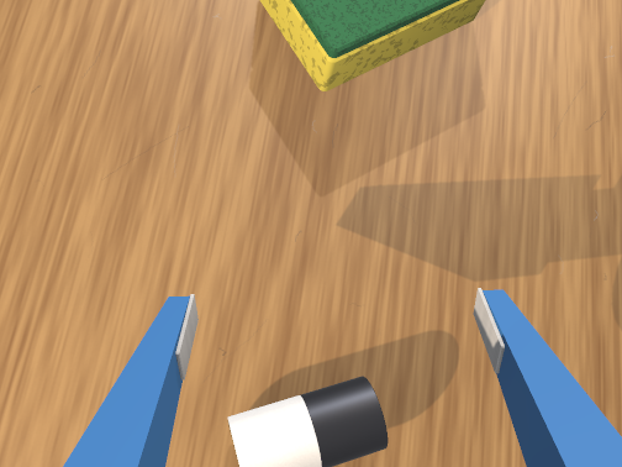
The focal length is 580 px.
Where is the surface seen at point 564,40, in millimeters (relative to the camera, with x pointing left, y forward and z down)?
(-123, 285, -94)

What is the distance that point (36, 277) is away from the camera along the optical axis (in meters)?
0.218

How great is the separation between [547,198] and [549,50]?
0.078 m

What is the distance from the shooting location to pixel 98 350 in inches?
8.37

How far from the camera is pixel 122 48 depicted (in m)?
0.252

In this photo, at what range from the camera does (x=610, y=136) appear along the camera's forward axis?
0.890 ft

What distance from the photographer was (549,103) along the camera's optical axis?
0.894ft

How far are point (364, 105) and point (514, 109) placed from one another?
0.230ft

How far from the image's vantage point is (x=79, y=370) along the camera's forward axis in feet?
0.688

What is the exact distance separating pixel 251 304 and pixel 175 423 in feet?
0.166

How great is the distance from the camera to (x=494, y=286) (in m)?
0.241

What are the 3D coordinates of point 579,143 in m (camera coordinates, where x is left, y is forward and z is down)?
(-0.123, 0.268, -0.041)

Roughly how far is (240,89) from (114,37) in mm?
58

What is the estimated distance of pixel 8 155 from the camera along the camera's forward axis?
0.757 feet
